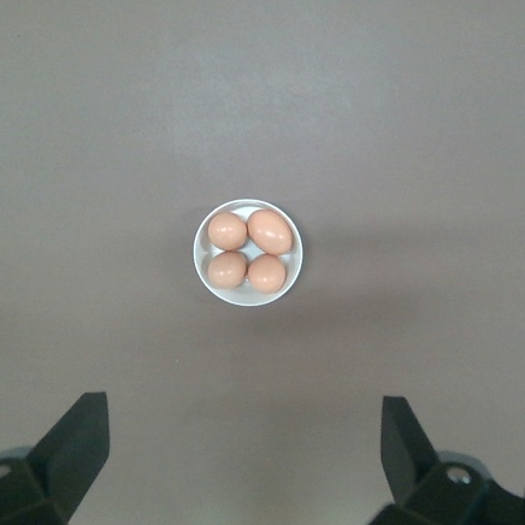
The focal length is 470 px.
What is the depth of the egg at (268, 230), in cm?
51.5
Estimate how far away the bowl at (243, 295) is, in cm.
52.7
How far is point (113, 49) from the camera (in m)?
0.519
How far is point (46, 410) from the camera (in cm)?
59.7
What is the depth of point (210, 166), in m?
0.539
